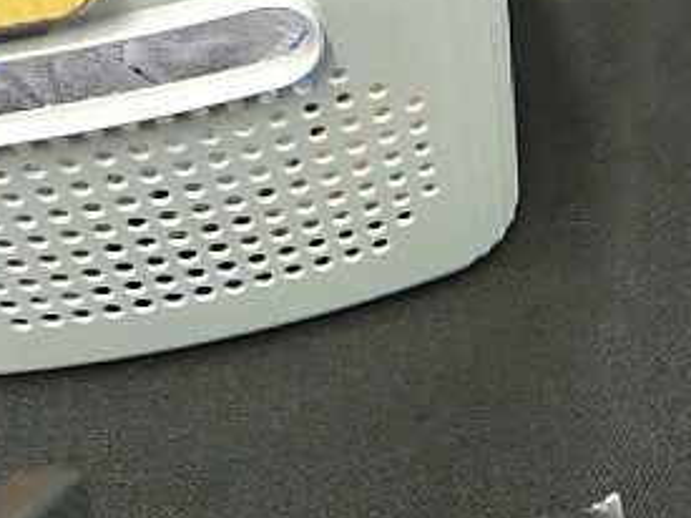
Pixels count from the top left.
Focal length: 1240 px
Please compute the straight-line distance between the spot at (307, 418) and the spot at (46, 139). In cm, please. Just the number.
13.3
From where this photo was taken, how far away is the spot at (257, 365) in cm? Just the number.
45.4
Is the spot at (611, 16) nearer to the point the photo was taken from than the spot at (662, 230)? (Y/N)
N
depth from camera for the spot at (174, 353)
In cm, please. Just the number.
46.4
